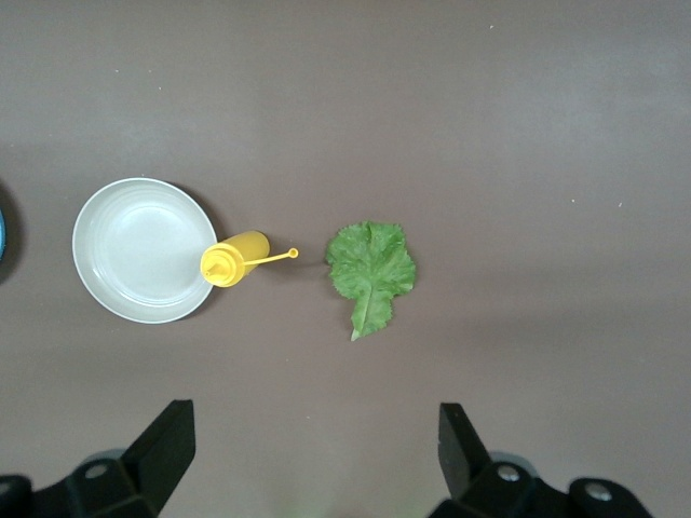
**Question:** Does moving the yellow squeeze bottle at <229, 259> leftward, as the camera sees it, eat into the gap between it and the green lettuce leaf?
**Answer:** no

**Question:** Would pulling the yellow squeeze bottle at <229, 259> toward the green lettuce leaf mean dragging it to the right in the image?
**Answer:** yes

